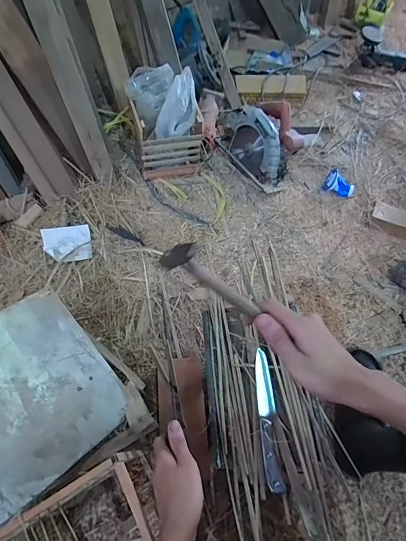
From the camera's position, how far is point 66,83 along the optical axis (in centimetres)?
91.7

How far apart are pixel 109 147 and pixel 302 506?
3.648 feet

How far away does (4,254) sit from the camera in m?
1.00

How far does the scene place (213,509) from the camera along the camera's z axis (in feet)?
2.28

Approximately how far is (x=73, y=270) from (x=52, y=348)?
339 mm

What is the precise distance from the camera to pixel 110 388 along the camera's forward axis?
689 millimetres

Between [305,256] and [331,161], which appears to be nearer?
[305,256]

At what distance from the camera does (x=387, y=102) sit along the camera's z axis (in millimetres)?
1368

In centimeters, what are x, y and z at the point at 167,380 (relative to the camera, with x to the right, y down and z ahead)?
(-8.3, 25.9, 81.9)

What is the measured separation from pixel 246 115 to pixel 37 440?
985 millimetres

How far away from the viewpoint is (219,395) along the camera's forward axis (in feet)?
1.83

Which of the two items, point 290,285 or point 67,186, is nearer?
point 290,285

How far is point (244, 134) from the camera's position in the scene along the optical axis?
112.5cm

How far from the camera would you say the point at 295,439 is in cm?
51.7

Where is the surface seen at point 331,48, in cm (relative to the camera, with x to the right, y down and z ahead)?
(54.7, -94.4, 148.0)

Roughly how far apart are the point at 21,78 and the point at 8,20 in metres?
0.12

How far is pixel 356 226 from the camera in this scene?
1.04m

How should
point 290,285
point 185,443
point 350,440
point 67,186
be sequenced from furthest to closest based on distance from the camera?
point 67,186, point 290,285, point 350,440, point 185,443

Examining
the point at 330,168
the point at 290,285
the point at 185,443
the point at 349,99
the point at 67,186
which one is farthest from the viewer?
the point at 349,99

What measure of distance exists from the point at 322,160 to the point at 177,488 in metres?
1.11

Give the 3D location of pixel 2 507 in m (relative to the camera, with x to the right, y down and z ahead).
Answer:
(-0.311, 0.369, 0.543)

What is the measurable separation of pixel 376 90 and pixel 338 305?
1.00 meters

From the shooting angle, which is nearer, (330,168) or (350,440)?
(350,440)
